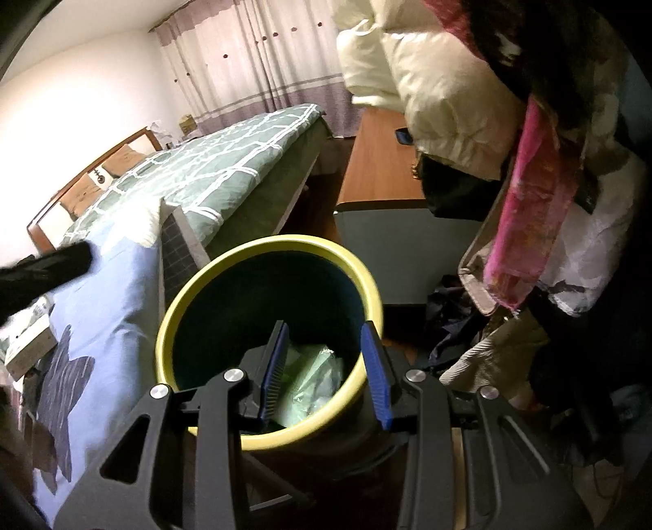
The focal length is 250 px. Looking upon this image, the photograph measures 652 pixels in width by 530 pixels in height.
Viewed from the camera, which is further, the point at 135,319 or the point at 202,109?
the point at 202,109

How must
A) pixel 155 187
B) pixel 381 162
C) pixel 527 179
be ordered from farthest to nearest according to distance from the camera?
pixel 155 187 > pixel 381 162 > pixel 527 179

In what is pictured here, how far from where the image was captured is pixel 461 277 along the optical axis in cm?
24.3

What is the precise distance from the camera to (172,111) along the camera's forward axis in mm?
2473

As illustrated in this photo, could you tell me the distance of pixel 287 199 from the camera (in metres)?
1.247

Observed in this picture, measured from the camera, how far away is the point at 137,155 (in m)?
1.947

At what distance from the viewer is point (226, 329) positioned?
0.305m

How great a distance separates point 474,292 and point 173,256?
21.44 inches

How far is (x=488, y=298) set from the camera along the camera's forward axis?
21.5 cm

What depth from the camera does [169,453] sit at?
0.042 m

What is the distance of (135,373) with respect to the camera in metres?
0.153

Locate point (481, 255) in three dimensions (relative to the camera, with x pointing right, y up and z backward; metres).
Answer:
(0.150, 0.011, -0.204)

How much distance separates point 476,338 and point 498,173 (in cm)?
45.5

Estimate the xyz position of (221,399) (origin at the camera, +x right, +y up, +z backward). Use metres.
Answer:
(-0.030, -0.039, -0.062)

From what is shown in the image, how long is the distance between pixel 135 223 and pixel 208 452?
0.422 m

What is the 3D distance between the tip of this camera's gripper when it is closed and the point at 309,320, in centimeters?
21.3

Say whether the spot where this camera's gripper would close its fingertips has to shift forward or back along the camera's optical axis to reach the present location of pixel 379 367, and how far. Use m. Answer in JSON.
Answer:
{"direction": "back", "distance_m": 0.044}

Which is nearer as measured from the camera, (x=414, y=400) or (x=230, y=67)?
(x=414, y=400)

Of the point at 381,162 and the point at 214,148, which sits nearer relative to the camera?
the point at 381,162

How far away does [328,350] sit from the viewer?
0.344 m

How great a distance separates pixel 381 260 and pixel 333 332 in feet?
1.118

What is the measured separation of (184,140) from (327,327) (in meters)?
3.548

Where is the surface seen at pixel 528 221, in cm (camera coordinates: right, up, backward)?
(12.7, 2.8, -11.5)

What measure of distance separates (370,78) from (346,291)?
23.0cm

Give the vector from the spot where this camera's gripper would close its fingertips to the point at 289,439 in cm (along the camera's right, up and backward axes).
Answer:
(-2.3, -7.5, -0.4)

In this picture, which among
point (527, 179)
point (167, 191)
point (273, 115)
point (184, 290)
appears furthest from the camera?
point (273, 115)

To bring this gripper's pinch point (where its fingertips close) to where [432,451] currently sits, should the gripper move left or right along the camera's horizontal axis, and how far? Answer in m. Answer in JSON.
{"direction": "right", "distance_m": 0.026}
